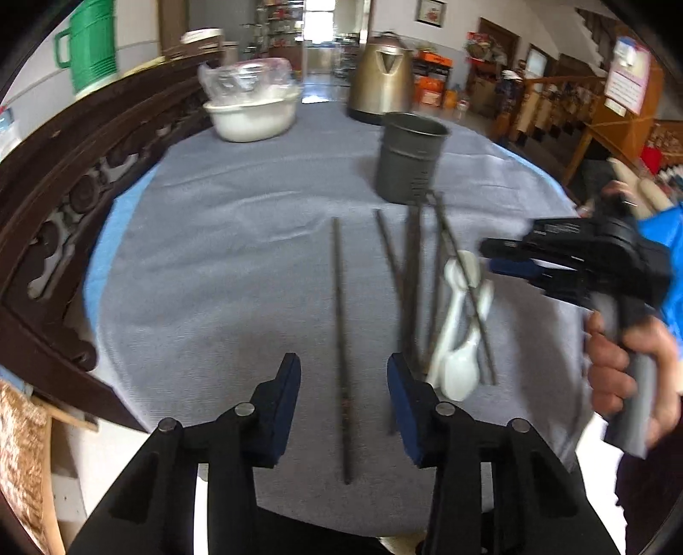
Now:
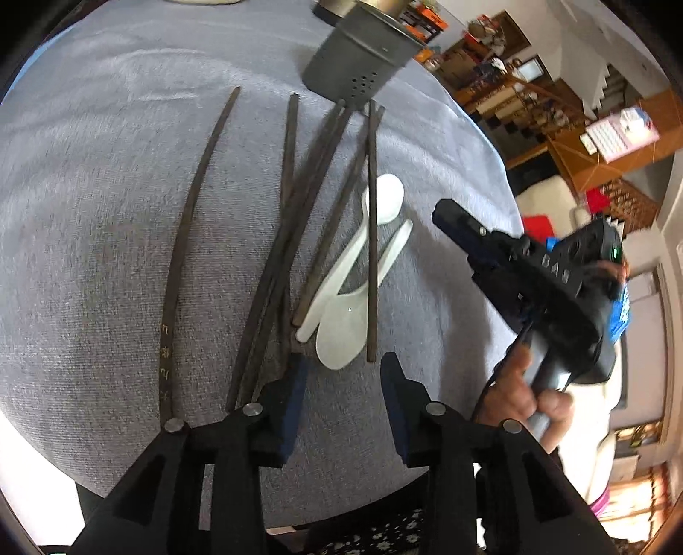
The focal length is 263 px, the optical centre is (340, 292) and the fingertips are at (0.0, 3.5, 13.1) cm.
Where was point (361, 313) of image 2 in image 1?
[471, 359]
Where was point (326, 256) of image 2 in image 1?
[436, 326]
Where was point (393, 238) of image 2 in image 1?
[481, 297]
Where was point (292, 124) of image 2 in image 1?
[384, 235]
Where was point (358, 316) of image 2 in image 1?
[469, 362]
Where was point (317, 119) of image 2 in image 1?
[400, 224]
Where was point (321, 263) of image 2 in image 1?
[435, 332]
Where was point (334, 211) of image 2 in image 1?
[435, 291]
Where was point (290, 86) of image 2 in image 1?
[371, 202]
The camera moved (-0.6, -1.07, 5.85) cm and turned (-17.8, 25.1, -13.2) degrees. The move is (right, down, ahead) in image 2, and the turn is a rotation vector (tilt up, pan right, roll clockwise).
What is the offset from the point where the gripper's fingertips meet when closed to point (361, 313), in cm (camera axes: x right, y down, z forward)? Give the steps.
In image 1: (471, 359)
Lens distortion: too large to triangulate
Depth: about 13.0 cm
Right of the camera = (x - centre x) * depth / focal length = (361 - 340) * 13.0 / 263 = 1.0 cm
Down from the camera = (y - centre y) * depth / focal length = (313 - 292) * 13.0 / 263 = 1.0 cm
Offset = (right, down, depth) - fingertips = (1.0, 1.0, 13.0) - (0.0, 3.5, 13.1) = (1.0, -2.5, -0.1) cm
If I closed now, would that point be between the fingertips? no
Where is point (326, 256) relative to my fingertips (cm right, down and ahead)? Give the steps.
In image 1: (436, 326)
Lens distortion: small
Corrected for the turn = (436, 326) rotated by (17.8, -25.1, 13.2) degrees = (317, 250)
Parallax in x = 317 - 326 = -9 px, too small to triangulate
Depth: about 12.6 cm
Right of the camera = (x - centre x) * depth / focal length = (326 - 340) * 12.6 / 263 = -0.7 cm
Down from the camera = (y - centre y) * depth / focal length = (256 - 292) * 12.6 / 263 = -1.7 cm
Offset = (right, down, depth) - fingertips = (-0.7, -1.7, 12.6) - (0.0, 3.5, 13.1) = (-0.7, -5.2, -0.5) cm
If I closed now, would that point be between the fingertips? no
